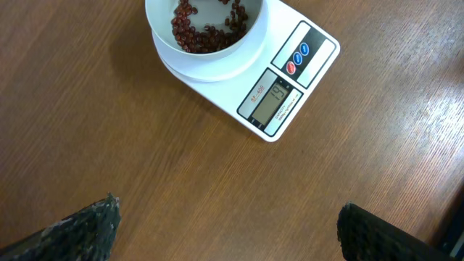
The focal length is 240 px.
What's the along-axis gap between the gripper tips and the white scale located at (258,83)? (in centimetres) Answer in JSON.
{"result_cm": 21.4}

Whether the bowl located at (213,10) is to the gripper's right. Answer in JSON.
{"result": false}

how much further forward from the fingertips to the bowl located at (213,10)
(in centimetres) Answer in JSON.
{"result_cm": 24.2}

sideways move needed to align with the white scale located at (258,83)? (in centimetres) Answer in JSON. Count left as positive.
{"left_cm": -3.2}

